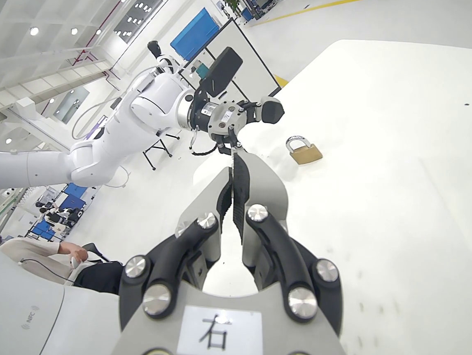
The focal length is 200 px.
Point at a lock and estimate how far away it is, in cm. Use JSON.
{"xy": [304, 152], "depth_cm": 33.0}
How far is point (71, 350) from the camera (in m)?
0.30
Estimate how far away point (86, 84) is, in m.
4.94
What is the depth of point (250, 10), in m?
4.85
